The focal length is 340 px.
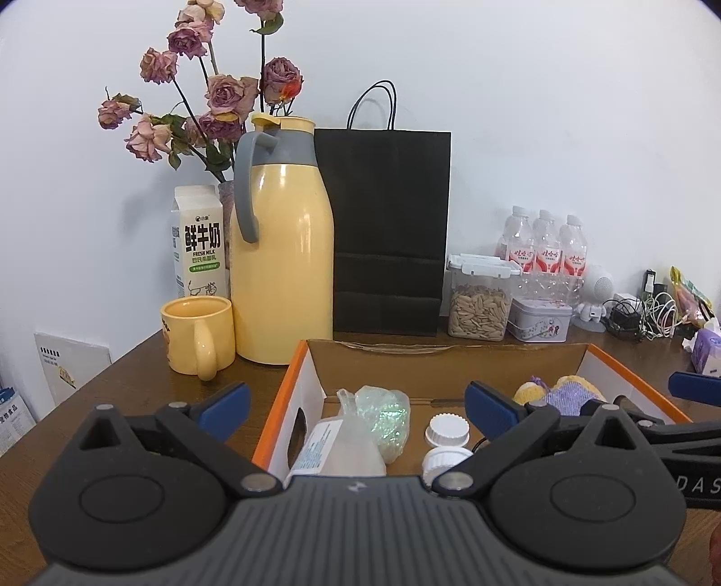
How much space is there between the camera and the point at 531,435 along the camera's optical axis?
7.5 centimetres

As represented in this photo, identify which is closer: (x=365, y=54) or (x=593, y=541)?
(x=593, y=541)

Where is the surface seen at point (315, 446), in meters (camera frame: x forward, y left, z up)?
(0.185, 0.025, -0.085)

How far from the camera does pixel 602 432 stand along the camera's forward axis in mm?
71

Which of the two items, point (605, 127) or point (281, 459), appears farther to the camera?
point (605, 127)

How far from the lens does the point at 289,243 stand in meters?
0.38

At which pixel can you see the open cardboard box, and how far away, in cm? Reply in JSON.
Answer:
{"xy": [451, 356], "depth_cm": 33.0}

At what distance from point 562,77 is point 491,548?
0.81 metres

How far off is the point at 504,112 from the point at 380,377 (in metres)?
0.56

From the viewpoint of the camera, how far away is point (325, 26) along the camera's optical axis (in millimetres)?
506

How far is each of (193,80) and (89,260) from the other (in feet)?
1.71

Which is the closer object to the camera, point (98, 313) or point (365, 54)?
point (365, 54)

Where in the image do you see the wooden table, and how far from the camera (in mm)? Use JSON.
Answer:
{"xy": [149, 361], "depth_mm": 395}

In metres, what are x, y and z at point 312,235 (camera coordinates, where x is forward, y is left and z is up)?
(0.397, 0.056, 0.079)

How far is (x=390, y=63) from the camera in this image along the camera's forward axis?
527 millimetres

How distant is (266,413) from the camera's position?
31.6cm

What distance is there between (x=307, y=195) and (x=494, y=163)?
0.40 m

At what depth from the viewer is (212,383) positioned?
1.188ft

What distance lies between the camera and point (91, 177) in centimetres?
60.8
